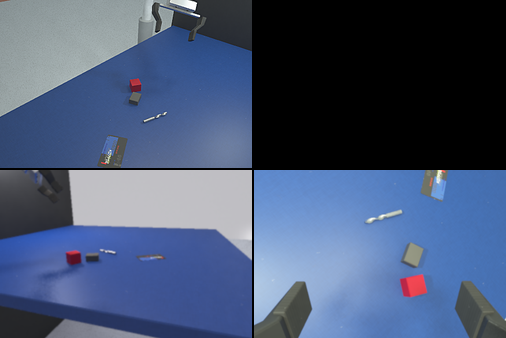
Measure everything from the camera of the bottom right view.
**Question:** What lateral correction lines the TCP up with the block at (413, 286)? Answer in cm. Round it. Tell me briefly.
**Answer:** Approximately 5 cm right.

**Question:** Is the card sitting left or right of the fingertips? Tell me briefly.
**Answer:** Going by the photo, right.

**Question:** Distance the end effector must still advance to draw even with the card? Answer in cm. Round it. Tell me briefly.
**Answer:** About 32 cm along the axis.

